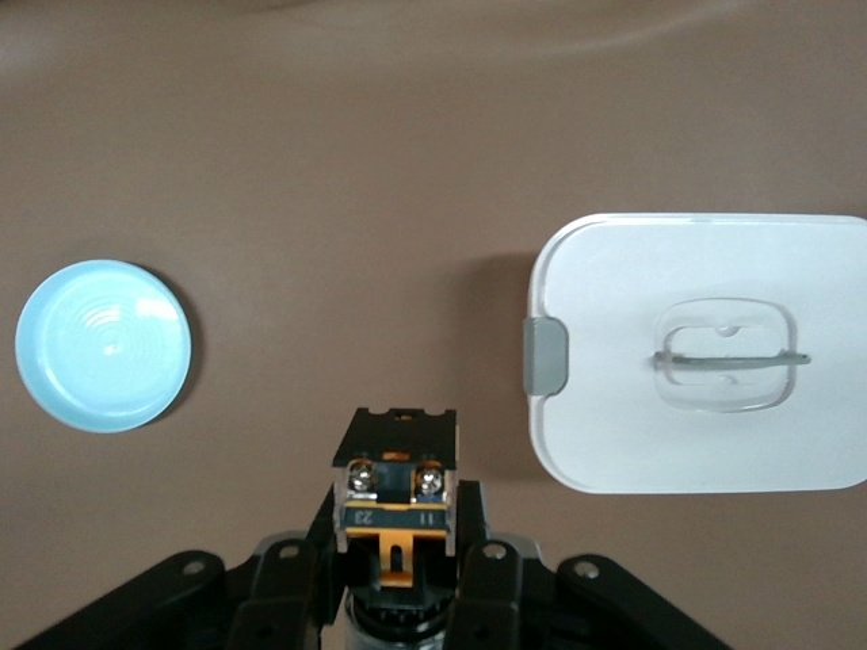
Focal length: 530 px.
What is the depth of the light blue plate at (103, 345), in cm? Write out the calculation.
Actual size ≈ 18.6 cm
Opposite edges: (41, 284), (165, 408)
Size in the image = √((165 − 41)² + (408 − 284)²) = 175 px
Depth = focal length × actual size / size in the image = 530 × 18.6 / 175 = 56.3 cm
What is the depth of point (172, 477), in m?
0.589
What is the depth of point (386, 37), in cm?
57.0
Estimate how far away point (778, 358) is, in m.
0.436
